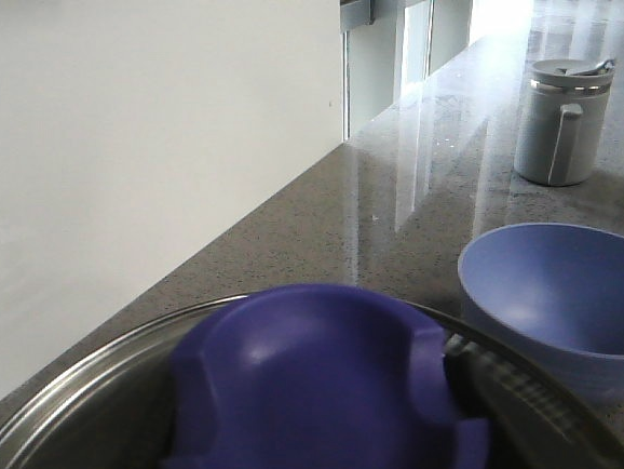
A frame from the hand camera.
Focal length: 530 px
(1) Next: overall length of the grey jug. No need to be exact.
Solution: 15 centimeters
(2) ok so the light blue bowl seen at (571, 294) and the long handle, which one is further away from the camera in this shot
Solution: the long handle
